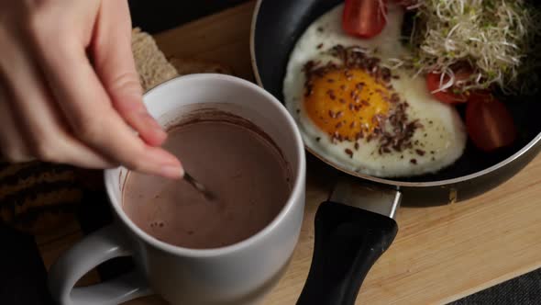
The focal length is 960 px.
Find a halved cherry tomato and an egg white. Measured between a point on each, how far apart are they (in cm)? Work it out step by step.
Halved cherry tomato: at (489, 122), depth: about 45.7 cm
Egg white: at (408, 87), depth: about 48.0 cm
Offset across the image: about 3.9 cm
Depth offset = 48.0 - 45.7 = 2.3 cm
Distance = sqrt(offset across the image^2 + depth offset^2) = sqrt(3.9^2 + 2.3^2) = 4.5 cm
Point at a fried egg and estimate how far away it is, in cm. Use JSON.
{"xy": [368, 102], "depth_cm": 46.5}
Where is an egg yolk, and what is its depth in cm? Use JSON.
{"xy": [347, 102], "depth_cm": 46.6}
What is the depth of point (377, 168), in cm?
45.5
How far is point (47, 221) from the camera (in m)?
0.44
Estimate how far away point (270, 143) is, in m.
0.39
